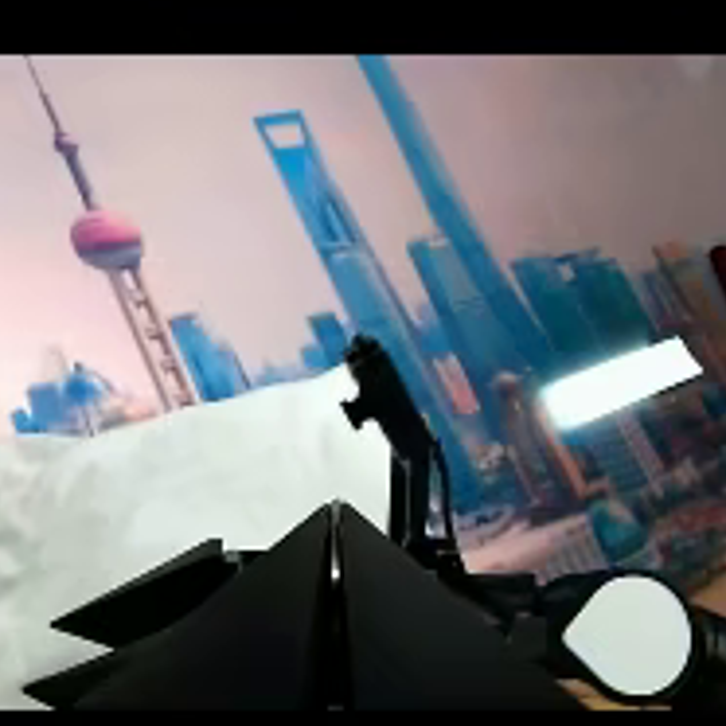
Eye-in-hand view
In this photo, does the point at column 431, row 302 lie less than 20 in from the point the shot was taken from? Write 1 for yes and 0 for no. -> 0
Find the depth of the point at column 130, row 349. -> around 24.2 in
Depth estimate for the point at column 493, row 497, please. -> around 27.4 in
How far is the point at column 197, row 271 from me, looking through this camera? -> around 26.1 in
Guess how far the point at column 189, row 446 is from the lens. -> around 23.5 in
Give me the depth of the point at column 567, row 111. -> around 36.4 in
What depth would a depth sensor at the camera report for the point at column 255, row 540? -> around 23.3 in
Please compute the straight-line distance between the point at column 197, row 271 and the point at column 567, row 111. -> around 17.6 in
